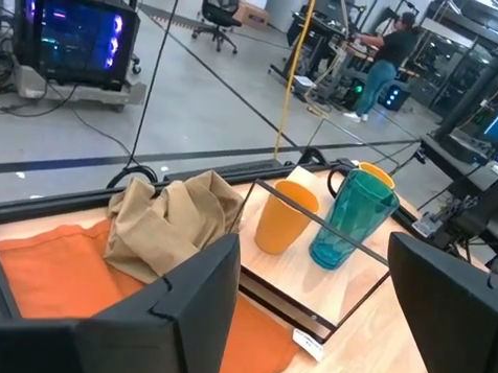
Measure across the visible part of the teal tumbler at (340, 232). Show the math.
Real size ~ 17.8 cm
Edges: (317, 264), (380, 180)
Size in pixels = sqrt((380 - 317)**2 + (264 - 180)**2) = 105 px
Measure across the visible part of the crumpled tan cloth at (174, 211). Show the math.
Real size ~ 18.6 cm
Edges: (105, 252), (225, 182)
Size in pixels = sqrt((225 - 105)**2 + (252 - 182)**2) = 139 px
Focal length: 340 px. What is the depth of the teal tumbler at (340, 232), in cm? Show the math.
Distance = focal length * real size / size in pixels = 340 * 17.8 / 105 = 57.6 cm
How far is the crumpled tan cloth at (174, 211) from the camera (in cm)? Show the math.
Distance = focal length * real size / size in pixels = 340 * 18.6 / 139 = 45.5 cm
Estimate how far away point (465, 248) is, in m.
0.88
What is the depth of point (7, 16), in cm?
214.0
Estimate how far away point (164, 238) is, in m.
0.44
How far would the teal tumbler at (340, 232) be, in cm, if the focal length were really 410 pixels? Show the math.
Distance = focal length * real size / size in pixels = 410 * 17.8 / 105 = 69.5 cm
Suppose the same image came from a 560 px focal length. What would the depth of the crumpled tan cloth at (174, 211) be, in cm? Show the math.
Distance = focal length * real size / size in pixels = 560 * 18.6 / 139 = 74.9 cm
